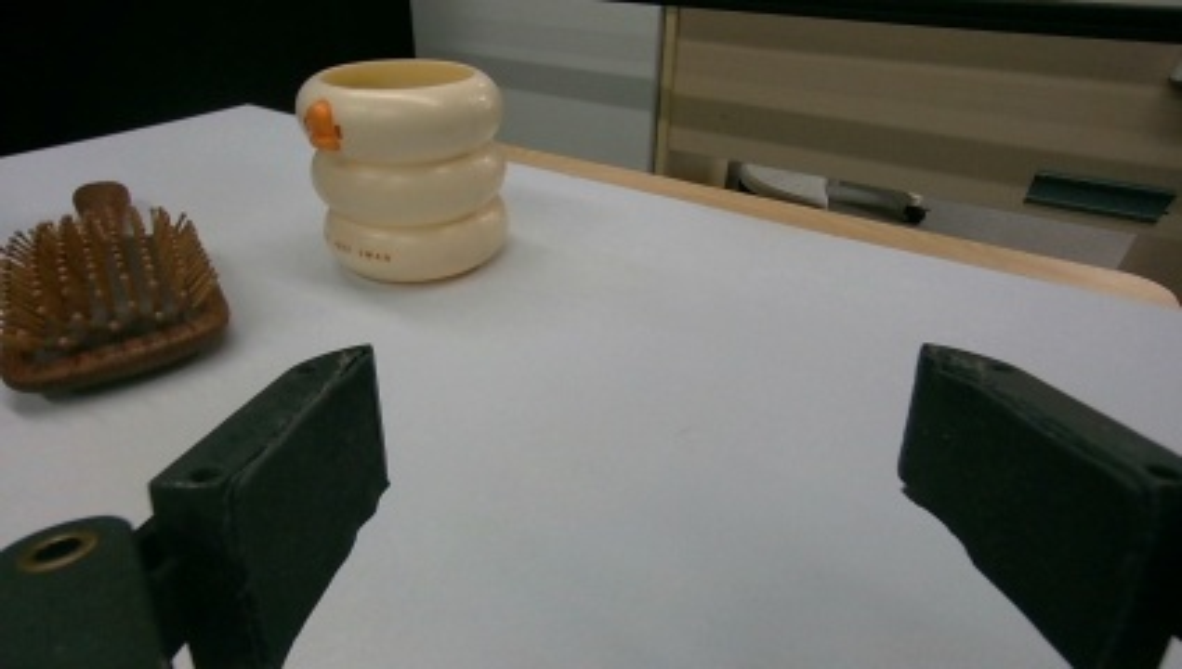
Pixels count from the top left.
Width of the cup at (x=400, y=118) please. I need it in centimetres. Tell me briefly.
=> For the cup at (x=400, y=118), the width is 9.5 centimetres.
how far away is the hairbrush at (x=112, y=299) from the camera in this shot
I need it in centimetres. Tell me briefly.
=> In camera coordinates, the hairbrush at (x=112, y=299) has a depth of 25.1 centimetres.
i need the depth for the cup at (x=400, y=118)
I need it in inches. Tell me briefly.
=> From where the picture was taken, the cup at (x=400, y=118) is about 10.8 inches away.
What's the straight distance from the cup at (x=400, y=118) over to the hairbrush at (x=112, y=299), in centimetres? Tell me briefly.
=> Measured in 3D, the distance from the cup at (x=400, y=118) to the hairbrush at (x=112, y=299) is 14.3 centimetres.
